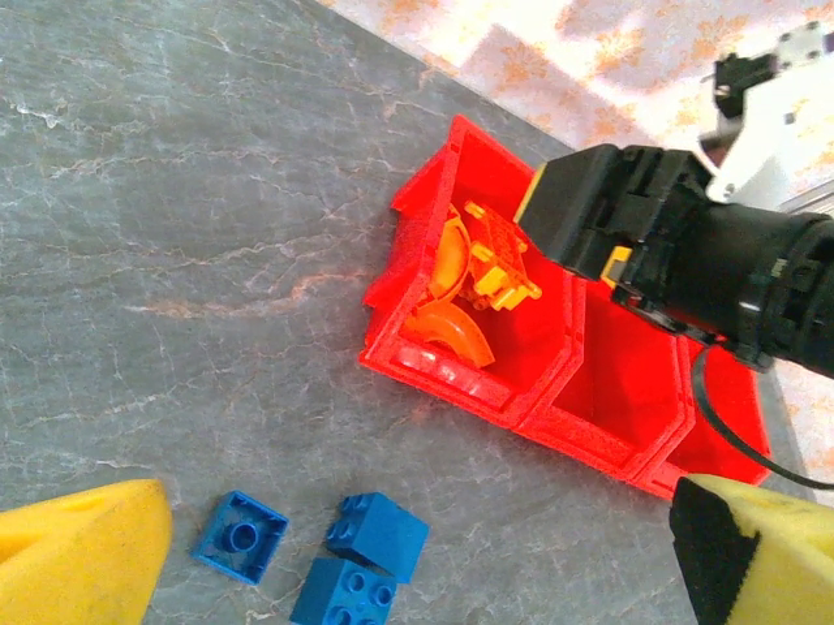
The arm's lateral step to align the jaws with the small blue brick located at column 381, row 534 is 0.018m to the left.
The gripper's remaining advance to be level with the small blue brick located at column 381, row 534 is 0.119m.
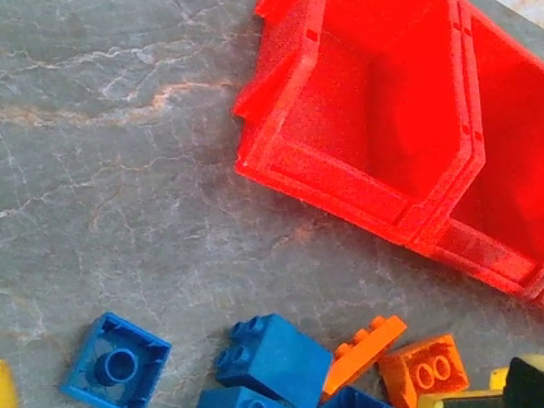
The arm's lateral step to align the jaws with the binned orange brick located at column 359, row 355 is 0.052m to the right.
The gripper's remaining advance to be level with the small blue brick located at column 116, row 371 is 0.080m.
